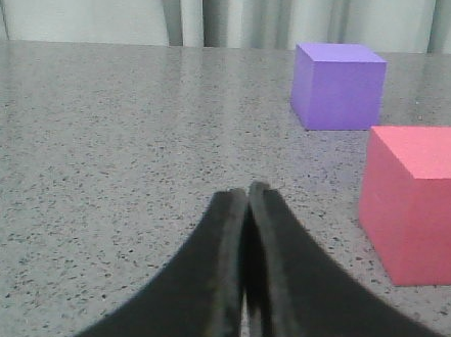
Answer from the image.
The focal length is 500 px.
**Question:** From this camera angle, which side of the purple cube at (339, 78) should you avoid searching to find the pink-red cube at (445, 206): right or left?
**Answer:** left

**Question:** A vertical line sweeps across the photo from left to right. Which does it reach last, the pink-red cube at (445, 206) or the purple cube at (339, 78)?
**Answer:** the pink-red cube

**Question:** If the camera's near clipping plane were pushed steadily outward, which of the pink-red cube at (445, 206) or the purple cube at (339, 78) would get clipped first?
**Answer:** the pink-red cube

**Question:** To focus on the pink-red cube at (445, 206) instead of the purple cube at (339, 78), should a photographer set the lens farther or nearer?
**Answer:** nearer

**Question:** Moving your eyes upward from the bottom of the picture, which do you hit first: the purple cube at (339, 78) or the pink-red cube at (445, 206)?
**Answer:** the pink-red cube

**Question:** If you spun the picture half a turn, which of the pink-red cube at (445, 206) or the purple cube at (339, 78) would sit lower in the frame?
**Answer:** the purple cube

